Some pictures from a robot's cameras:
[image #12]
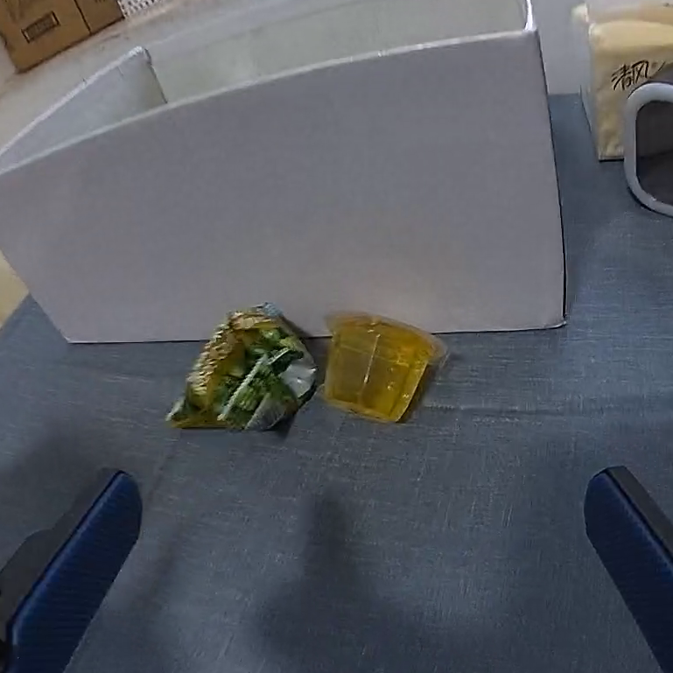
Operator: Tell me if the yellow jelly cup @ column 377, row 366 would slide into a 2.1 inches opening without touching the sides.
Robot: Yep
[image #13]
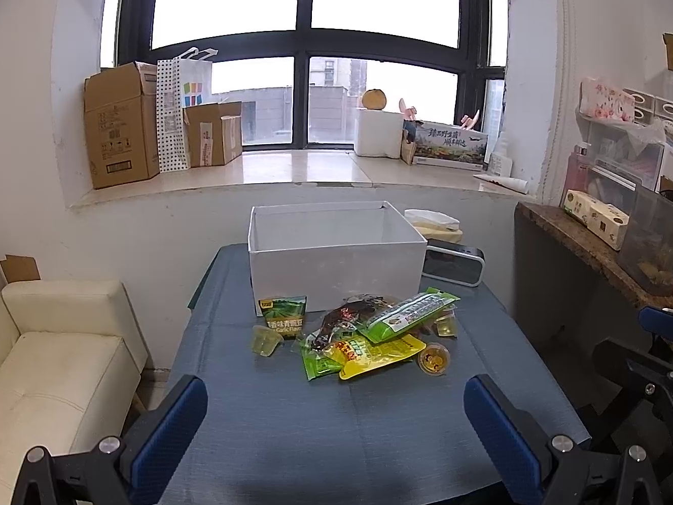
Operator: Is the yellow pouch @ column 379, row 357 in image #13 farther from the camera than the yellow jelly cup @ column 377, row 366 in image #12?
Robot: Yep
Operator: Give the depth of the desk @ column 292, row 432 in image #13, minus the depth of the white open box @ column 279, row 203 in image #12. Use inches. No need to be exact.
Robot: 6 inches
